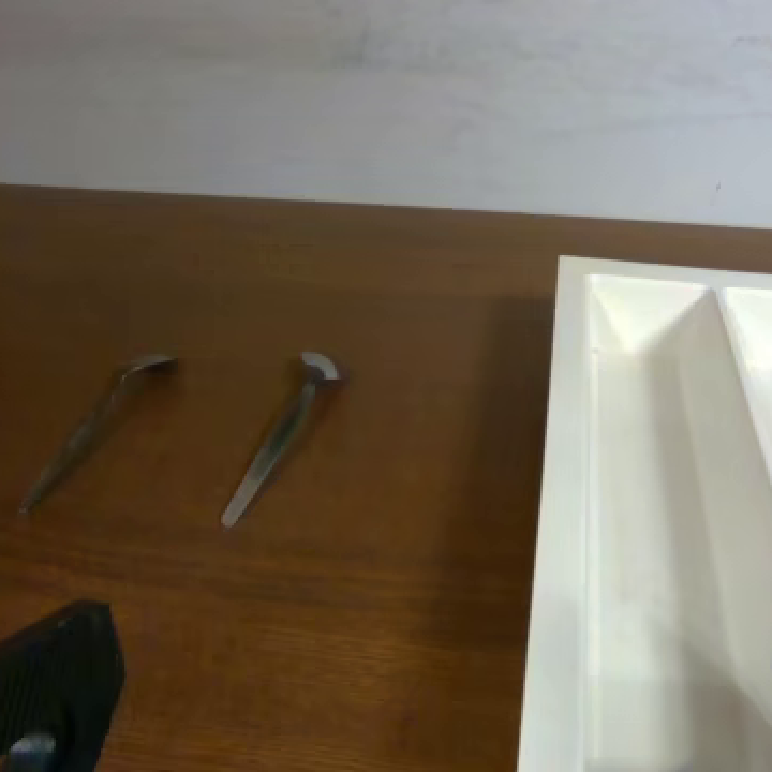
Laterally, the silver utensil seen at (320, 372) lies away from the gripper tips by 0.080 m to the left.
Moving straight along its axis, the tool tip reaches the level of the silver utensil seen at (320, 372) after 0.304 m.
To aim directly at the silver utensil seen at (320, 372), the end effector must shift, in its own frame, down.
